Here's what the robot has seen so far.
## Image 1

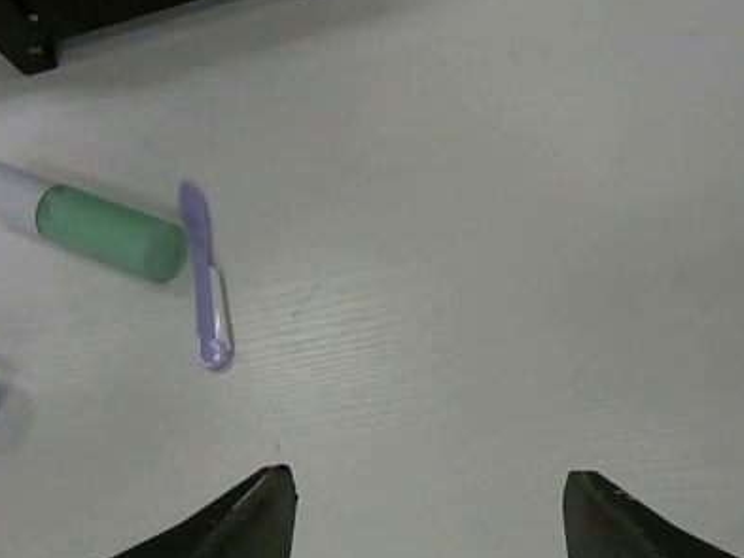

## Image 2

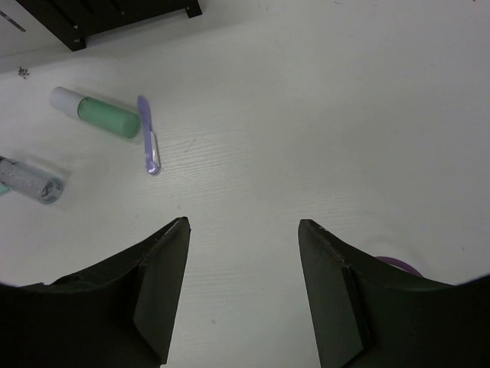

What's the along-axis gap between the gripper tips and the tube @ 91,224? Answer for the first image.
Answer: 21.5 centimeters.
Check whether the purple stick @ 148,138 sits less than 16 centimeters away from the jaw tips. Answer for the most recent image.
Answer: No.
